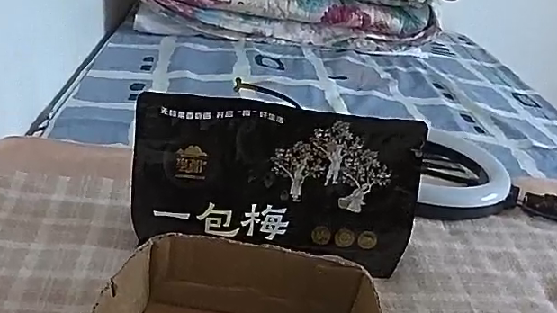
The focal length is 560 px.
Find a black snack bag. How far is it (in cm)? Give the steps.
Position in the image: (231, 168)
Edges: (133, 165), (415, 200)
Apparent size = √((415 − 133)² + (200 − 165)²) = 284 px
True size ≈ 23.5 cm
Distance = focal length × true size / apparent size = 560 × 23.5 / 284 = 46.3 cm
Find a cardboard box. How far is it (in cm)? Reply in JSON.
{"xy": [181, 290], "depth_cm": 42.1}
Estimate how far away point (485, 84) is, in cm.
114.9
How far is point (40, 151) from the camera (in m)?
0.604
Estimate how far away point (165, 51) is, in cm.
107.5
